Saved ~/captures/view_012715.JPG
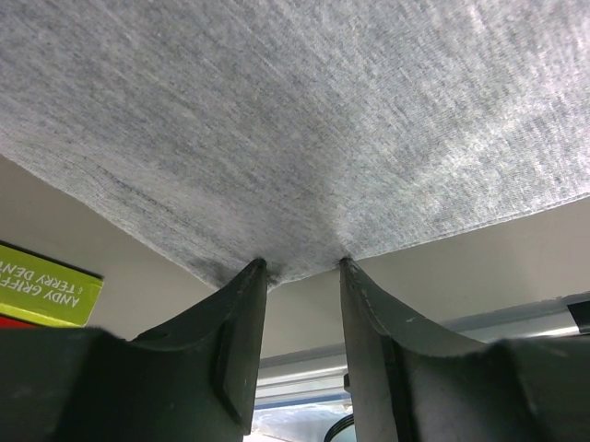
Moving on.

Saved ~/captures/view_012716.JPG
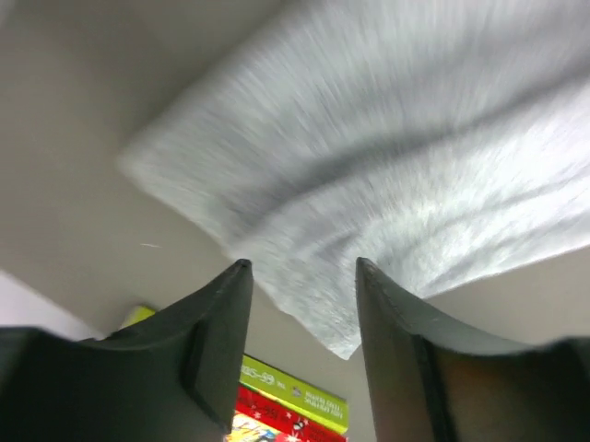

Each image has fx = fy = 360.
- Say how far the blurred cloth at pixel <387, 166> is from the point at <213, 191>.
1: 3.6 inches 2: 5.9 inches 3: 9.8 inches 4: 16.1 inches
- 1
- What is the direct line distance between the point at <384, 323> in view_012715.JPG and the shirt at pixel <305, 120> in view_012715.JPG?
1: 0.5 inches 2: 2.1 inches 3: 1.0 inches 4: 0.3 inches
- 2
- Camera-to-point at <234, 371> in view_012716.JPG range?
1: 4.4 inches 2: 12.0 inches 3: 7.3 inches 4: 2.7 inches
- 1
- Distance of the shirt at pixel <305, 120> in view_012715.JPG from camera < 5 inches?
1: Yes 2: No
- 1
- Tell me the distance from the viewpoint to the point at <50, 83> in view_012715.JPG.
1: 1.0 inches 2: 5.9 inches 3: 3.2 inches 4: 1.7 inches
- 3
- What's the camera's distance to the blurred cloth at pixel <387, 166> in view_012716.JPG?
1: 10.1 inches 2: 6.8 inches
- 2
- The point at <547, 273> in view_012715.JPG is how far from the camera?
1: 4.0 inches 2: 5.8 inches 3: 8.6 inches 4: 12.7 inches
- 2
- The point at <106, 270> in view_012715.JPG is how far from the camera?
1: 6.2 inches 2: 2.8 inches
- 1
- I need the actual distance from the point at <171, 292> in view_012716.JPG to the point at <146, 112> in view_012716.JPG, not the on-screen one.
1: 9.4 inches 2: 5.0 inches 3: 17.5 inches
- 2
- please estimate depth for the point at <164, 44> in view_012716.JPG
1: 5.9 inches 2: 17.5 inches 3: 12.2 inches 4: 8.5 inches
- 1
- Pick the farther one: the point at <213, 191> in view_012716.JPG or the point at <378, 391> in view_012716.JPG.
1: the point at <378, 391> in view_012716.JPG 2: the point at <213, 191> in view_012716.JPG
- 2
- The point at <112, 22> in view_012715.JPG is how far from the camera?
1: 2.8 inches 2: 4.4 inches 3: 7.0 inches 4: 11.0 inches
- 1
